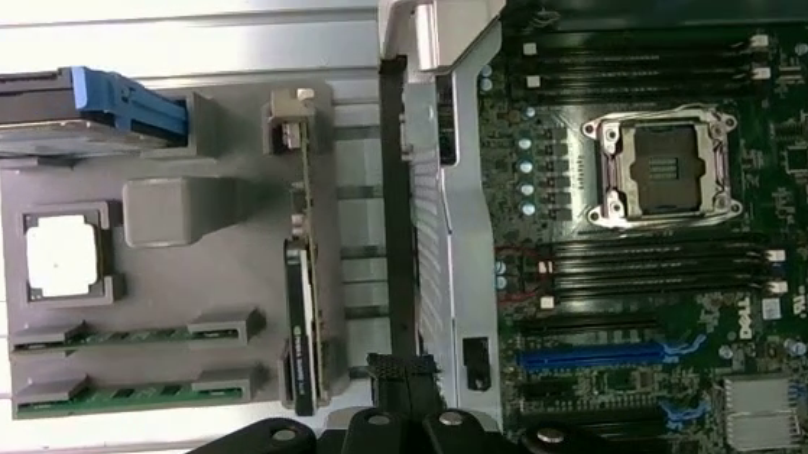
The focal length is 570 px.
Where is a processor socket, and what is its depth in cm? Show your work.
Position in the image: (662, 158)
Opposite edges: (601, 171), (727, 162)
Apparent span = sqrt((727 - 601)^2 + (171 - 162)^2) = 126 px
Actual span ≈ 8.3 cm
Depth = focal length * actual span / apparent span = 570 * 8.3 / 126 = 37.5 cm
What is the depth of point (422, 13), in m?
0.22
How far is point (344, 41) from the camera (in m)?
0.38
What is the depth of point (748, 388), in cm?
35.7
